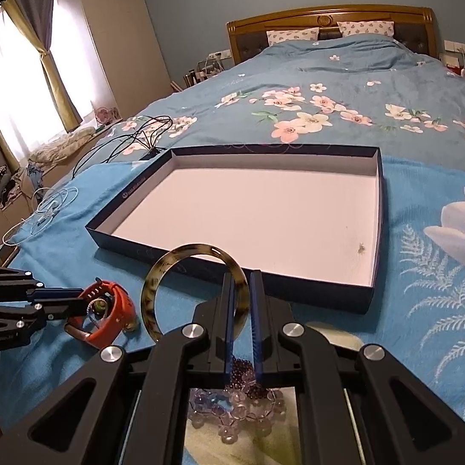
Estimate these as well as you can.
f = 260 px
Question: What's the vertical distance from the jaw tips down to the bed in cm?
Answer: 5.7

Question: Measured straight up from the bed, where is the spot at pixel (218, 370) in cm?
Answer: 9.6

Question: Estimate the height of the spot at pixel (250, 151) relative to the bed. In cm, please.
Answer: 1.8

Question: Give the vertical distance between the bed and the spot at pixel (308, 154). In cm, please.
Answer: 1.6

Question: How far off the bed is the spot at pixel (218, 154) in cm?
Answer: 1.5

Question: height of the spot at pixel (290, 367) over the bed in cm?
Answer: 8.8

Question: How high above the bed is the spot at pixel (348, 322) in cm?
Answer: 0.0

